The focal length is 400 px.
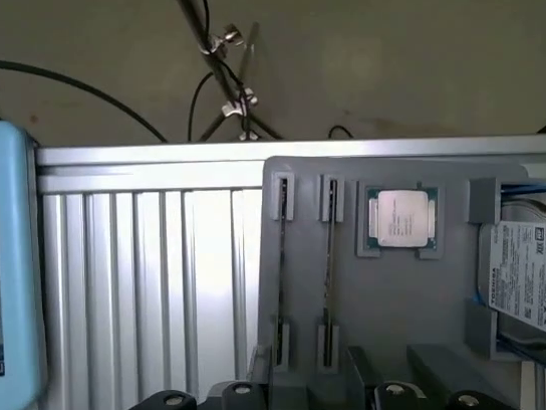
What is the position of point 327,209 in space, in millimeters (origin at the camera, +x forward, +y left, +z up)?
(285, -39, -3)

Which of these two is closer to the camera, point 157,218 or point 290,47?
point 157,218

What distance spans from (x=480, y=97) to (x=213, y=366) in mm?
1167

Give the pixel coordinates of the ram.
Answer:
(330,261)

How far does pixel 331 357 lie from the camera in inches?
11.30

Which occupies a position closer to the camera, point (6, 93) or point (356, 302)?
point (356, 302)

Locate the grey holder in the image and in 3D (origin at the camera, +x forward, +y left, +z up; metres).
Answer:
(408, 304), at (0.304, -0.106, -0.078)

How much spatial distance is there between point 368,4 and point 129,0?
2.346ft

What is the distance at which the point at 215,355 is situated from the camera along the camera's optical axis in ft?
1.03

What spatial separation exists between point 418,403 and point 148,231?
10.41 inches

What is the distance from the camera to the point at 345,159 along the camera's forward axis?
1.012 ft

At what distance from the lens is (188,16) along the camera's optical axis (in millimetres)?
403

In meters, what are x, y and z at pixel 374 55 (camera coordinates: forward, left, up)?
(1.172, -0.303, 0.444)

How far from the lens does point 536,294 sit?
0.23 metres

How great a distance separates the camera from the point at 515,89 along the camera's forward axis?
116.2cm

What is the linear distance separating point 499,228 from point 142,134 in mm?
1074

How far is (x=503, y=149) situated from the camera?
314 mm

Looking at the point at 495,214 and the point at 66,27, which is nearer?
the point at 495,214

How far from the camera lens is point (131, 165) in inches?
12.56
